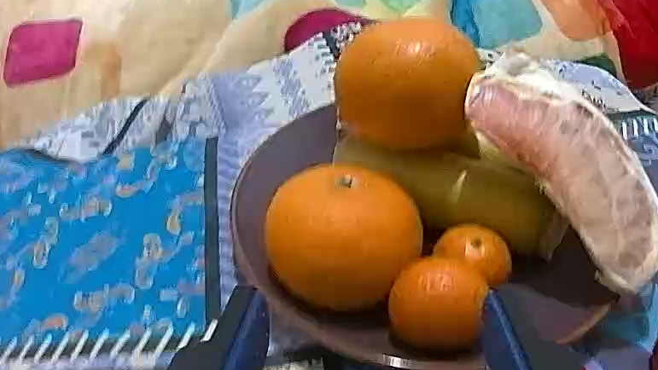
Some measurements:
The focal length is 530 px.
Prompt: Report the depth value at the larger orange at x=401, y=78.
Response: 21 centimetres

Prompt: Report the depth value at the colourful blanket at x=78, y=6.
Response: 50 centimetres

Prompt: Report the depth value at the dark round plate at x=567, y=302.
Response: 21 centimetres

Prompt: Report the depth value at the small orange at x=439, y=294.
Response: 18 centimetres

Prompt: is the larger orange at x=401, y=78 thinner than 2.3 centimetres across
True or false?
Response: False

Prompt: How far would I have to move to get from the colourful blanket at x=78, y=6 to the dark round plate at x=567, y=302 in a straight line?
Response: 56 centimetres

